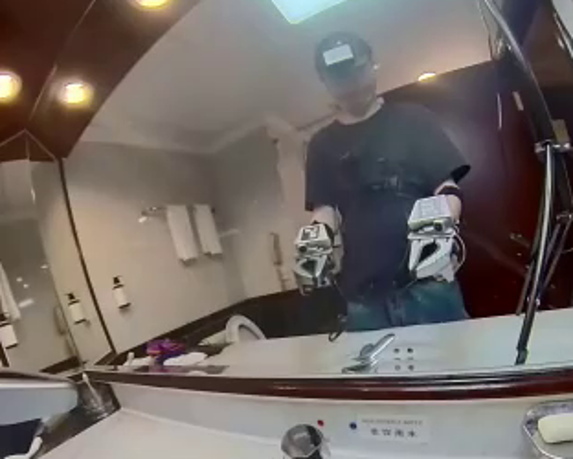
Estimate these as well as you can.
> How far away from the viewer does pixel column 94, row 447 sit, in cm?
46.9
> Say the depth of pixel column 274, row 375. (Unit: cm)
39.5
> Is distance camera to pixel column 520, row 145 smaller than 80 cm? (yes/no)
No.
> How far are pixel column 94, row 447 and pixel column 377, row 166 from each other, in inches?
44.1
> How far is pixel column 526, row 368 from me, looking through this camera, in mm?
223
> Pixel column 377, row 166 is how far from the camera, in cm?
85.7
